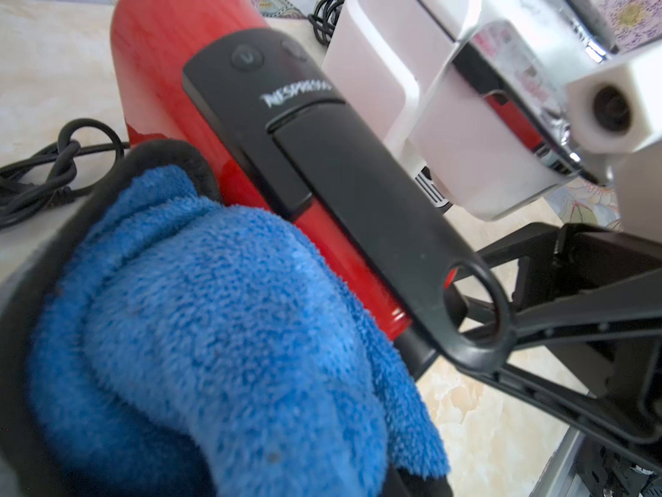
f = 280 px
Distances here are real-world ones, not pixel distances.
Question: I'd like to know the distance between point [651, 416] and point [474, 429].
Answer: roughly 0.245 m

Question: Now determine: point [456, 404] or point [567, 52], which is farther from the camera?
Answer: point [456, 404]

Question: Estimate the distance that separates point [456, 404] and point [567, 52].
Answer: Roughly 0.298 m in a straight line.

